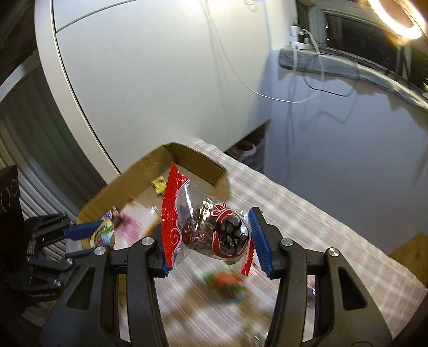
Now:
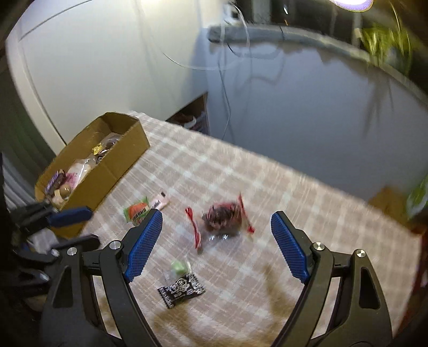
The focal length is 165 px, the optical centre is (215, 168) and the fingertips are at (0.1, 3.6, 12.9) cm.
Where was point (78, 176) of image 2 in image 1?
[142, 228]
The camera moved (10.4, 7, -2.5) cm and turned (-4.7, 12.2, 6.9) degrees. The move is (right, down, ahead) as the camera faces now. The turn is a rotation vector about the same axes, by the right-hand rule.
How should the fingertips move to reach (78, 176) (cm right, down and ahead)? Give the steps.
In image 1: (142, 228)
Lens distortion: too large to triangulate
Estimated depth ≈ 21.5 cm
Right of the camera ≈ -24.1 cm
Down from the camera ≈ 1.3 cm
Offset = (right, down, depth) − fingertips = (-24.1, 1.3, 21.5) − (0.1, 3.6, 12.9) = (-24.2, -2.3, 8.6) cm
Between the fingers? no
